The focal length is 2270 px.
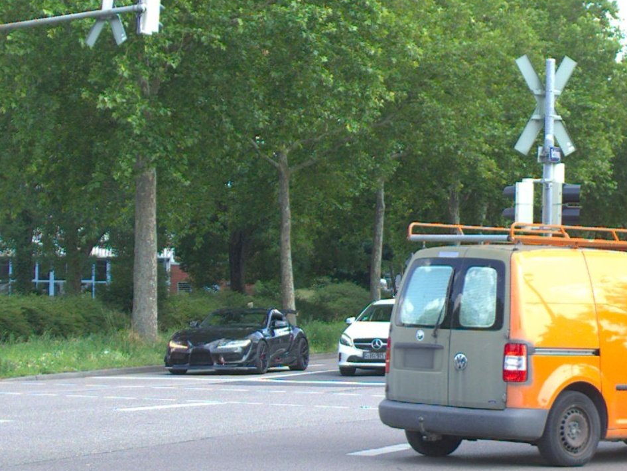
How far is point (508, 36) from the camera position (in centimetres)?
6356

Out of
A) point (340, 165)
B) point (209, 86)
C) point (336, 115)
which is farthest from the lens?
point (340, 165)

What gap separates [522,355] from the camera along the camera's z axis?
58.8 ft

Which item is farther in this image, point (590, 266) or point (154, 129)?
point (154, 129)

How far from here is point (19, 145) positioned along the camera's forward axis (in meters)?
52.9

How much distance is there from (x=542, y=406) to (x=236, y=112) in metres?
34.6

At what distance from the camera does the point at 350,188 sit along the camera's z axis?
68.3 meters

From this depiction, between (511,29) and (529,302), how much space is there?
4801 centimetres

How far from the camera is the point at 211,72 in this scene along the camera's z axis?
52.3m

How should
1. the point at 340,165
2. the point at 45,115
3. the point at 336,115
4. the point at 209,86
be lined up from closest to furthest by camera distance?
the point at 45,115 < the point at 209,86 < the point at 336,115 < the point at 340,165

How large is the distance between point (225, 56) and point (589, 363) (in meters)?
29.6

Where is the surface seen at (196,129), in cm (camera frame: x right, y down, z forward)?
(-261, -236, 5106)

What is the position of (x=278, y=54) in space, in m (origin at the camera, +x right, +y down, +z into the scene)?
(-0.76, -3.90, 49.46)

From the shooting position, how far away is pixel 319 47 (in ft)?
157

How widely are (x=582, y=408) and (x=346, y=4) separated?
101ft

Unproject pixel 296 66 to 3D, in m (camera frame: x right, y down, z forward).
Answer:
(-0.41, -3.95, 53.43)

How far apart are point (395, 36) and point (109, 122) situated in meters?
8.69

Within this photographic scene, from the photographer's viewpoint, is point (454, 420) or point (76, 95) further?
point (76, 95)

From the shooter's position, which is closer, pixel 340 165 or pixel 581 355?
pixel 581 355

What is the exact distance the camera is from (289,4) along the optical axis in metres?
48.2

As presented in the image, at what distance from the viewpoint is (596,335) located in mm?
18317

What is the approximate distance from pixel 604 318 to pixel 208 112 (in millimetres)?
33986

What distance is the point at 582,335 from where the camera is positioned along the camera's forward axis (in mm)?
18202
